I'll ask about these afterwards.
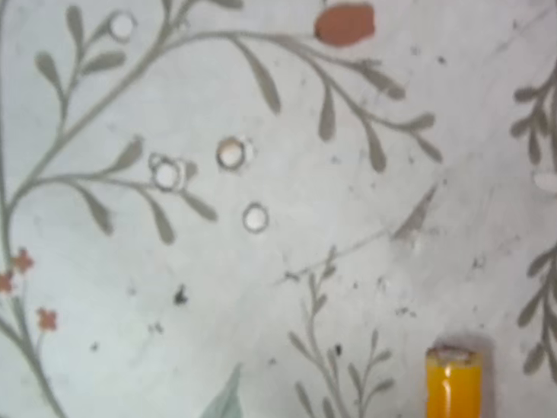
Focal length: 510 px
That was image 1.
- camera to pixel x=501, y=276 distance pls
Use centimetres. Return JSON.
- {"estimate_cm": 8.7}
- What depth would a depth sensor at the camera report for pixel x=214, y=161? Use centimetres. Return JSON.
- {"estimate_cm": 10.5}
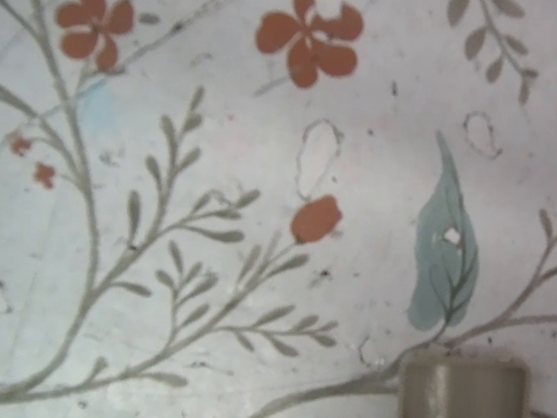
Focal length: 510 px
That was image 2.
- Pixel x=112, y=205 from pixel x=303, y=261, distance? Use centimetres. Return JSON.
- {"estimate_cm": 3.4}
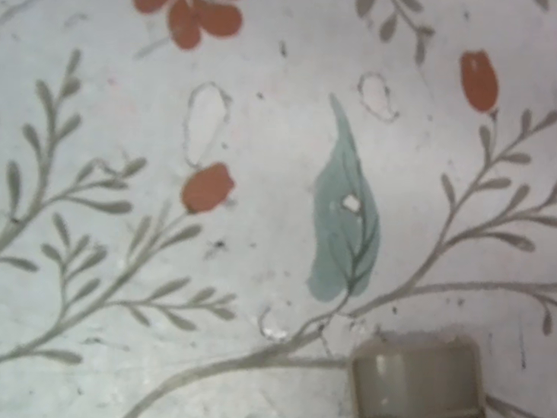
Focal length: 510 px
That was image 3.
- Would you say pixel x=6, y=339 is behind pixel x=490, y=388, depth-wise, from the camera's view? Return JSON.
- {"estimate": true}
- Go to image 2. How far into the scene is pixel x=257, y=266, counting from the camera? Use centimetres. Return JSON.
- {"estimate_cm": 9.7}
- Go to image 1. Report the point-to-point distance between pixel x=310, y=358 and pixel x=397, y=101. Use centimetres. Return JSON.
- {"estimate_cm": 4.8}
